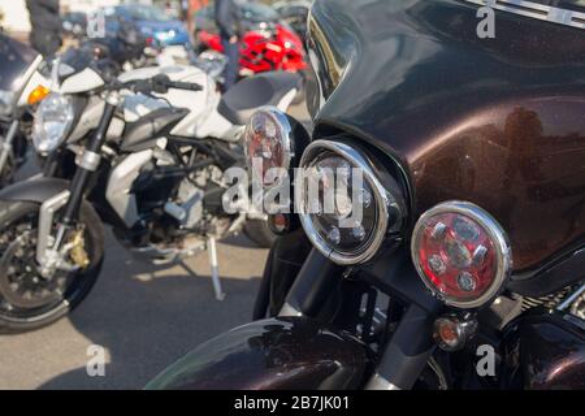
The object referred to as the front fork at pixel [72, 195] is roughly 0.68 m long.
